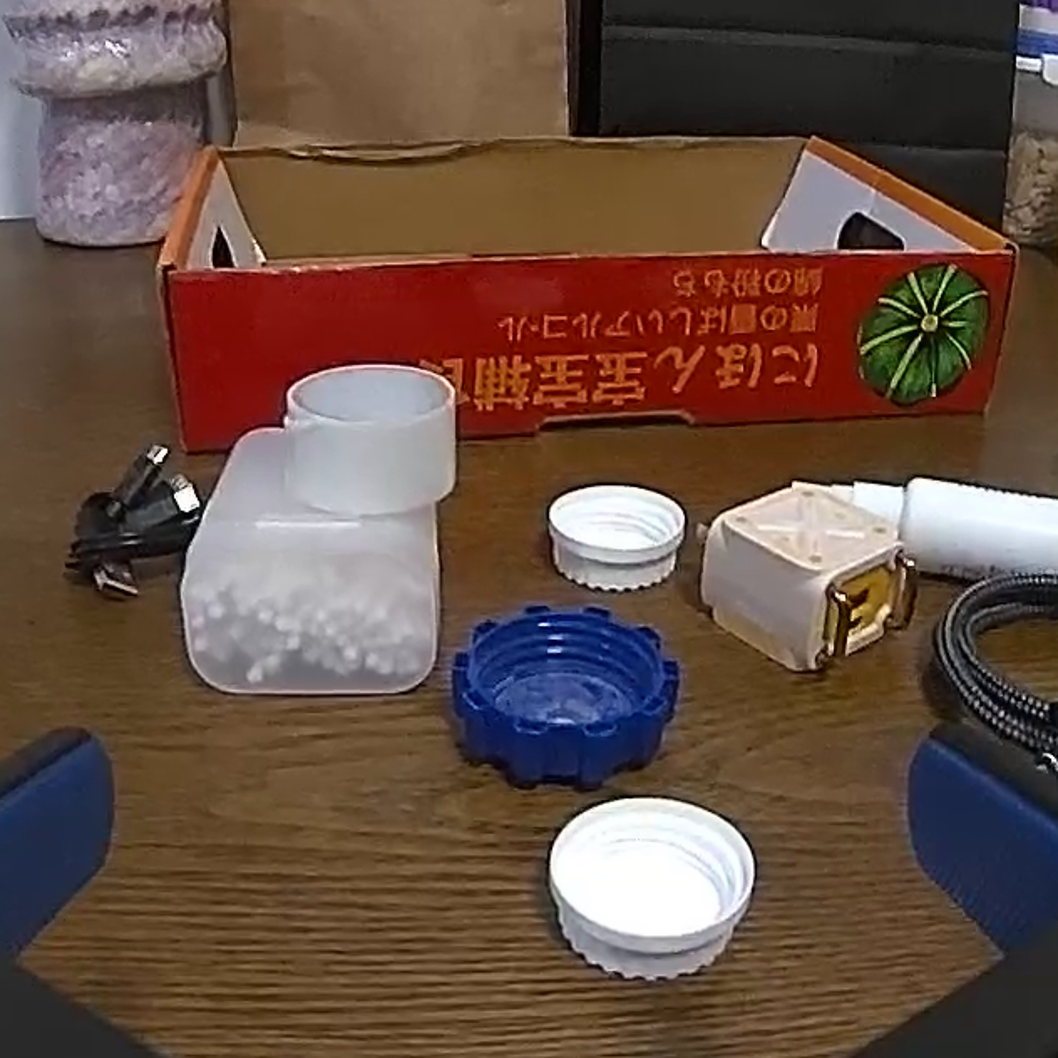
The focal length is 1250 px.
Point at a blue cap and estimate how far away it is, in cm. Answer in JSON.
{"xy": [571, 700], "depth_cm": 30.0}
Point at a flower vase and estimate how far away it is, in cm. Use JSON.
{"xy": [116, 27], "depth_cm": 64.9}
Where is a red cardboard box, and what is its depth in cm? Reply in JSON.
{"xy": [571, 277], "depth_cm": 44.1}
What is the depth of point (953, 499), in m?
0.365
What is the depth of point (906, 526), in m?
0.367
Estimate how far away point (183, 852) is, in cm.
26.1
